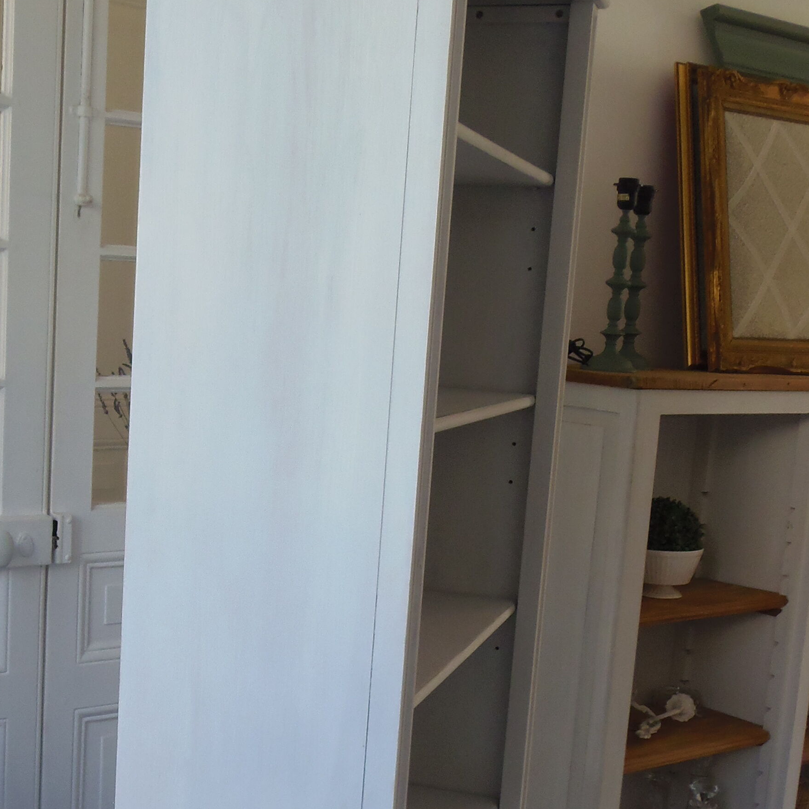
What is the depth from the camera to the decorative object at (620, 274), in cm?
285.3
